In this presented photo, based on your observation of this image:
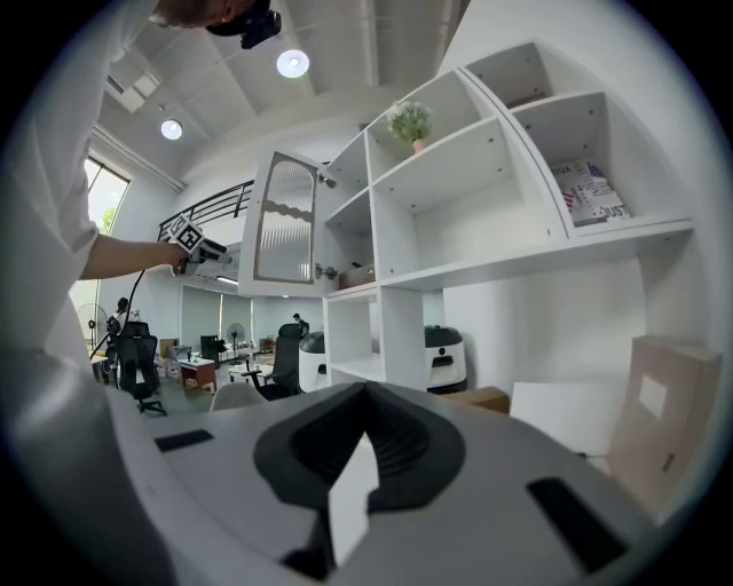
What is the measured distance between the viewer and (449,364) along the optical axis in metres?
1.117

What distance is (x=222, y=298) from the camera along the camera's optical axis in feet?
15.670

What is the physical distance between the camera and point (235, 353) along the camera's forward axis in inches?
188.31

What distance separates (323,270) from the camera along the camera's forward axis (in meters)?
0.650

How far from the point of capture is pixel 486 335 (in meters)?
1.050

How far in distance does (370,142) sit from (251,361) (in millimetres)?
2808

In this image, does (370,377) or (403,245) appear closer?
(370,377)

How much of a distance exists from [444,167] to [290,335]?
196.8 cm

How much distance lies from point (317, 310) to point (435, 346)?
489.9cm

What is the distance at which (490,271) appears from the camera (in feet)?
1.049

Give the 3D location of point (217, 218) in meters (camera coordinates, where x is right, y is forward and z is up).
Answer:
(-2.769, 2.412, 1.441)

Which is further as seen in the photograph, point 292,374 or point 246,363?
point 246,363

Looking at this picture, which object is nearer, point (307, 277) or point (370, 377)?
point (370, 377)

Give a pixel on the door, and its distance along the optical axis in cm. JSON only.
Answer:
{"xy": [286, 235], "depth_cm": 56.4}

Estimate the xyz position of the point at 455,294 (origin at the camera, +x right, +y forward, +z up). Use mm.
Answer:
(845, 1556, 13)

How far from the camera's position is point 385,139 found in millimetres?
556

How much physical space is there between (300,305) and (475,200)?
576.4 centimetres

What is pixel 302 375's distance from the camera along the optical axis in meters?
1.132
